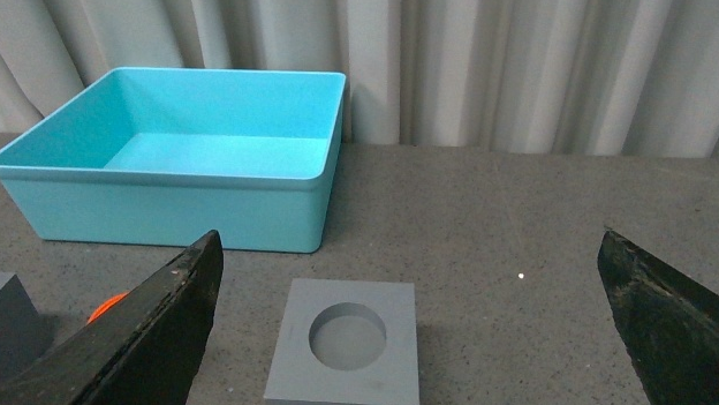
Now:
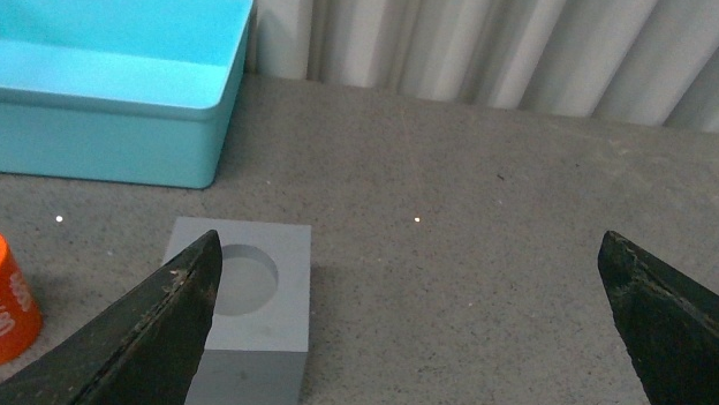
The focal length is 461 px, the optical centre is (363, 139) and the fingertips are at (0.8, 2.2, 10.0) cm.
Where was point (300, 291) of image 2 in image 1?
[407, 347]
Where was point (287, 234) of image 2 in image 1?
[391, 293]
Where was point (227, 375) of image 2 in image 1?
out of view
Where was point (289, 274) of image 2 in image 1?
[396, 330]
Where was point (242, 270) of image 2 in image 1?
[353, 328]
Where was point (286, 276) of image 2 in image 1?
[393, 333]
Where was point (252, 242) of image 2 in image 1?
[360, 301]
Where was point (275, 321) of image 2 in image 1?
[386, 376]
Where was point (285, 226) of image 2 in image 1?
[389, 285]
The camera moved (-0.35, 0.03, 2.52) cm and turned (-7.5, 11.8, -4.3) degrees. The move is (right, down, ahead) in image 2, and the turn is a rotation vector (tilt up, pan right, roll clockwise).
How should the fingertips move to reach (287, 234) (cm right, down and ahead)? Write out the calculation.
In image 1: (391, 293)
Lens distortion: small
Corrected for the turn = (391, 293) rotated by (7.5, -11.8, 4.3) degrees = (287, 228)
Shift in y = 228 - 234 = -6 px, too small to triangulate
Depth ~ 30.4 cm
Right of the camera = (x - centre x) * depth / focal length = (287 - 363) * 30.4 / 461 = -5.0 cm
Down from the camera = (y - centre y) * depth / focal length = (234 - 139) * 30.4 / 461 = 6.3 cm
Offset = (right, down, depth) - fingertips = (-5.0, 6.3, 30.4) - (0.8, 2.2, 10.0) = (-5.8, 4.1, 20.4) cm
Between the fingers? no
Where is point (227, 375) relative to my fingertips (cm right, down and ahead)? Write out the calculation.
In image 1: out of view, so can't triangulate
Depth ~ 25.4 cm
Right of the camera ~ -7.6 cm
Down from the camera ~ 13.2 cm
Offset = (right, down, depth) - fingertips = (-7.6, 13.2, 25.4) - (0.8, 2.2, 10.0) = (-8.4, 11.0, 15.4) cm
Between the fingers? no
